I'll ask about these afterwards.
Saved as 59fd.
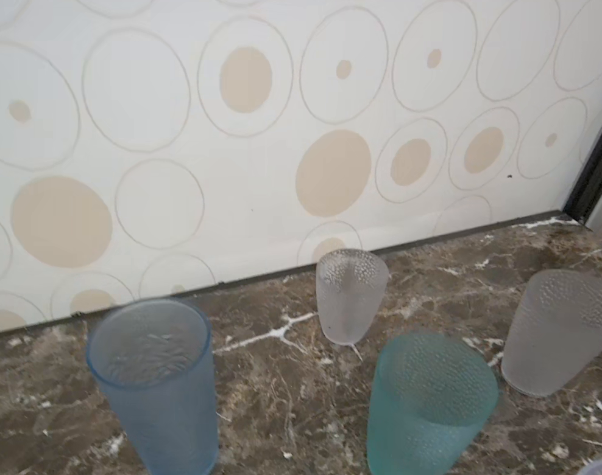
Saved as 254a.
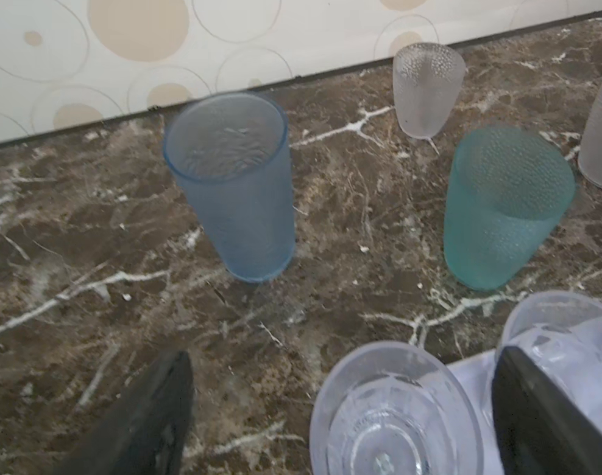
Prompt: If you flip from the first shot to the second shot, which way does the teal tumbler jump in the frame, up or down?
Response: Up.

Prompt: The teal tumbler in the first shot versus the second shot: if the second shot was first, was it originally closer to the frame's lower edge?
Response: No.

